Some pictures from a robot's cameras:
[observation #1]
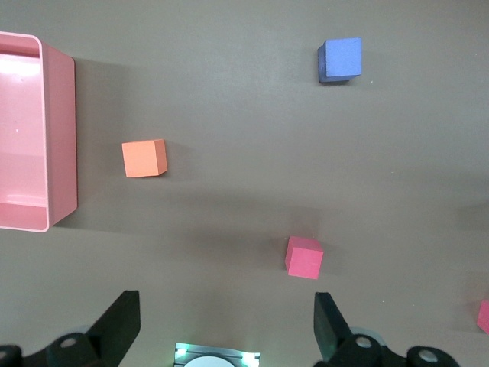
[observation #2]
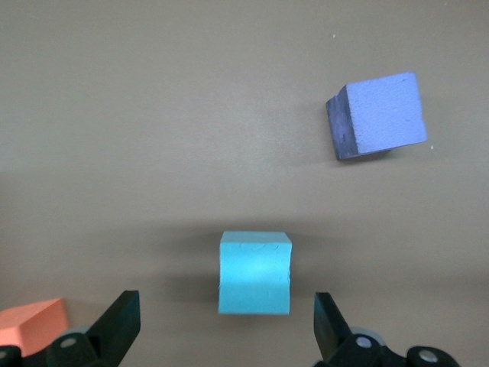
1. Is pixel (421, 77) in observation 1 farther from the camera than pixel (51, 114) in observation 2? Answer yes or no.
yes
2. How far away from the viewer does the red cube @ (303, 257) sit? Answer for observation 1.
563 mm
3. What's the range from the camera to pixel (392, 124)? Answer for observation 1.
565 mm
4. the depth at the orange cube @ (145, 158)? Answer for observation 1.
521 mm
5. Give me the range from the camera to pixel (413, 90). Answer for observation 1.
551 mm
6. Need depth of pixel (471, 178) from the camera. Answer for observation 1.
584 mm
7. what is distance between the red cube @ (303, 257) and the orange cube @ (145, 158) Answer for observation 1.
344 mm
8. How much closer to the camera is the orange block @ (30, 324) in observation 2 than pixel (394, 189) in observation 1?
335 mm
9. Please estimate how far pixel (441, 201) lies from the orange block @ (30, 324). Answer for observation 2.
405 mm
